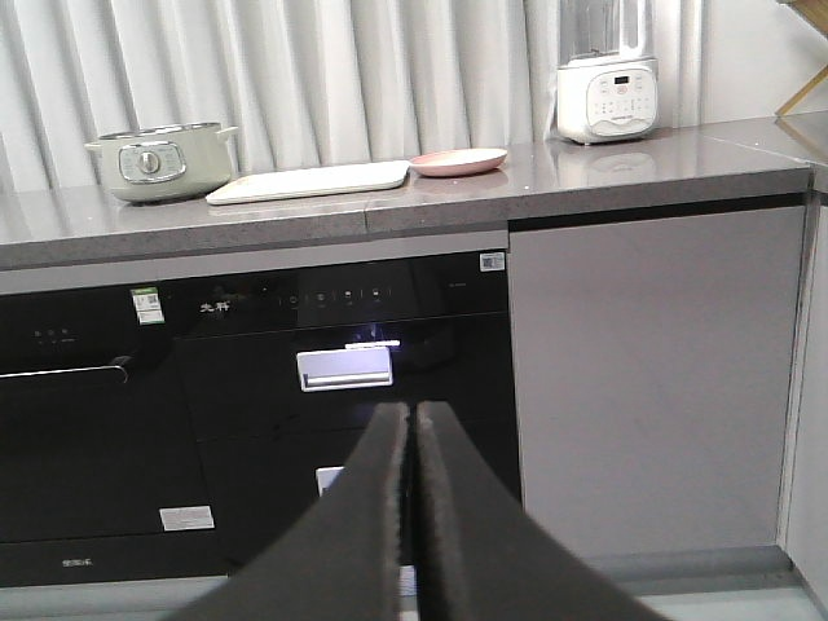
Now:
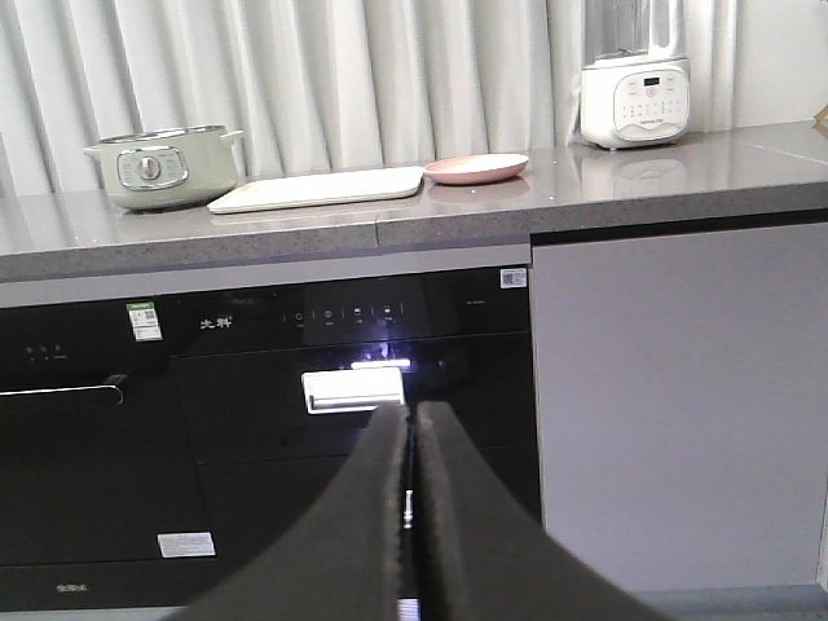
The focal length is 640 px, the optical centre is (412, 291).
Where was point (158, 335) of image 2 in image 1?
[161, 318]
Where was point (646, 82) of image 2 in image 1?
[616, 80]
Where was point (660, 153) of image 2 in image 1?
[631, 147]
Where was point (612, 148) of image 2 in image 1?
[586, 142]
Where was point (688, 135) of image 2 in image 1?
[657, 130]
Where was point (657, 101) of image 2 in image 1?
[627, 98]
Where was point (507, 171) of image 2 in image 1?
[487, 164]
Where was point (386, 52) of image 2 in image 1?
[372, 53]
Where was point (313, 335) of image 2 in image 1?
[307, 317]
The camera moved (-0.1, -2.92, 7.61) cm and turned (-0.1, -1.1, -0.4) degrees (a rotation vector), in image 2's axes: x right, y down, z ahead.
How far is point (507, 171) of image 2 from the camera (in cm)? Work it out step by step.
Same point in image 1: (487, 164)
Lens distortion: small
With the camera's turn undone = (487, 164) rotated by (0.1, 1.1, 0.4) degrees = (500, 163)
Parallax in y = 163 - 171 = -8 px, too small to triangulate
Depth ~ 113.1 cm
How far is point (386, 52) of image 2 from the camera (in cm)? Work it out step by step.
Same point in image 1: (372, 53)
Lens distortion: small
With the camera's turn undone = (372, 53) rotated by (0.1, 1.1, 0.4) degrees = (386, 52)
Parallax in x = 386 - 386 = 0 px, too small to triangulate
Depth ~ 149.3 cm
